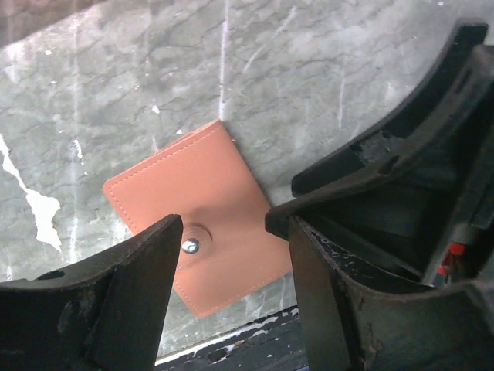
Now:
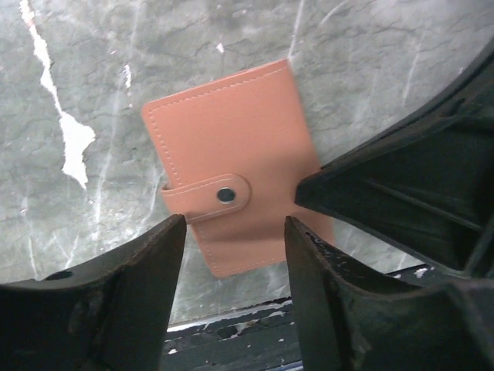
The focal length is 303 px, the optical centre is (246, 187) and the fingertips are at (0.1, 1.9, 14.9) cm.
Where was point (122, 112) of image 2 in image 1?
[79, 180]
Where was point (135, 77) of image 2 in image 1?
[85, 148]
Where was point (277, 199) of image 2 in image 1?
[238, 240]
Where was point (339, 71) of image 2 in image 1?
[271, 108]
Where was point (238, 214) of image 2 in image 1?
[206, 260]
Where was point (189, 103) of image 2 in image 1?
[141, 175]
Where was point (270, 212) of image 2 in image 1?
[235, 252]
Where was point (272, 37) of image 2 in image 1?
[201, 91]
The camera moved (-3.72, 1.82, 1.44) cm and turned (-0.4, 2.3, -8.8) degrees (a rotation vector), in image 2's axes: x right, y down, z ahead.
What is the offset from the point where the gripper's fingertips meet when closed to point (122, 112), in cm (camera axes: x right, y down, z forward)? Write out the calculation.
In image 1: (79, 180)
Lens distortion: small
Without the rotation = (79, 180) rotated by (0.4, -2.3, 8.8) degrees = (66, 151)
Parallax in x = 66 - 122 = -56 px
Pixels from centre = 66 - 246 = -180 px
Depth = (focal length × move right - pixels from centre × move ahead) / parallax = (303 × (-3.72) - (-180) × 1.44) / (-56) = (-1127.16 - (-259.2)) / (-56) = -867.96 / (-56) = 15.5 cm
Right of the camera = (x - centre x) × depth / focal length = (122 - 246) × 15.5 / 303 = -6.3 cm
Down from the camera = (y - centre y) × depth / focal length = (112 - 187) × 15.5 / 303 = -3.8 cm
From the fingertips = (right, down, depth) - fingertips = (-6.3, -3.8, 15.5) - (0.1, 1.9, 14.9) = (-6.4, -5.7, 0.6) cm
Between the fingers? no
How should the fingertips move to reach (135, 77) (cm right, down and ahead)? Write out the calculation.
In image 1: (85, 148)
Lens distortion: small
Without the rotation = (85, 148) rotated by (0.4, -2.3, 8.8) degrees = (77, 119)
Parallax in x = 77 - 135 = -58 px
Pixels from centre = 77 - 246 = -169 px
Depth = (focal length × move right - pixels from centre × move ahead) / parallax = (303 × (-3.72) - (-169) × 1.44) / (-58) = (-1127.16 - (-243.36)) / (-58) = -883.8 / (-58) = 15.2 cm
Right of the camera = (x - centre x) × depth / focal length = (135 - 246) × 15.2 / 303 = -5.6 cm
Down from the camera = (y - centre y) × depth / focal length = (77 - 187) × 15.2 / 303 = -5.5 cm
From the fingertips = (right, down, depth) - fingertips = (-5.6, -5.5, 15.2) - (0.1, 1.9, 14.9) = (-5.7, -7.4, 0.3) cm
Between the fingers? no
